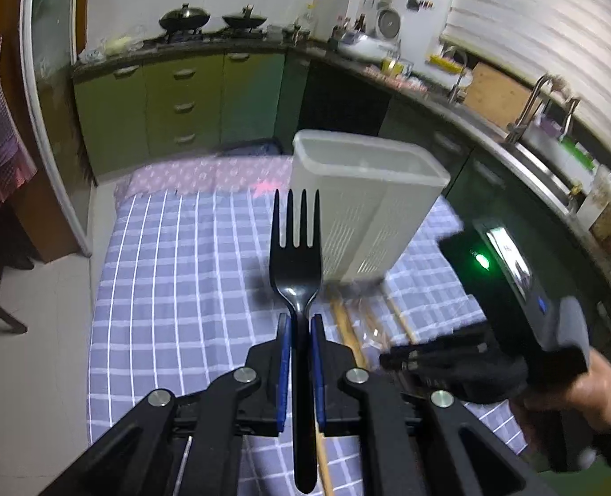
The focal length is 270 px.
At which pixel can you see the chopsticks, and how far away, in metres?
(346, 329), 0.285 metres

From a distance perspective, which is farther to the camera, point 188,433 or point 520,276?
point 520,276

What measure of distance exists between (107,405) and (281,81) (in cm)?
184.9

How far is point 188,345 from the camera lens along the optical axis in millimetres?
240

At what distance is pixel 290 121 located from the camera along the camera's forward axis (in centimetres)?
163.0

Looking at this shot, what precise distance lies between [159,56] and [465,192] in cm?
157.0

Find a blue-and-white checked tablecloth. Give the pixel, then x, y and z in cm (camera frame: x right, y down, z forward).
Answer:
(177, 275), at (-14.8, 3.2, 29.1)

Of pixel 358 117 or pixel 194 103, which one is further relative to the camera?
pixel 194 103

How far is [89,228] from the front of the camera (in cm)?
112.1

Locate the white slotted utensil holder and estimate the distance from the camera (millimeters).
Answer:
[368, 200], 228 millimeters

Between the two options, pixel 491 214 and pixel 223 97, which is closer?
pixel 491 214

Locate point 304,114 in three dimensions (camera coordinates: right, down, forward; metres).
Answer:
(-0.004, -0.788, 1.484)

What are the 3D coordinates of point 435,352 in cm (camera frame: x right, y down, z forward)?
(9.2, 7.2, 16.6)

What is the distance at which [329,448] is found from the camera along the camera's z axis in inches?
7.80

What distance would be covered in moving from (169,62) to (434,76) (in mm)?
1463

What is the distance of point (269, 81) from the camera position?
151.0 centimetres

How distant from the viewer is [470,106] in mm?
1044

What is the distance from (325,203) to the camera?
0.222m

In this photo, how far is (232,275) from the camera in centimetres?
30.5

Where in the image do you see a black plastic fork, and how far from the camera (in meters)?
(295, 253), 0.143 meters

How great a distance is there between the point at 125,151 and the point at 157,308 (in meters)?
1.580
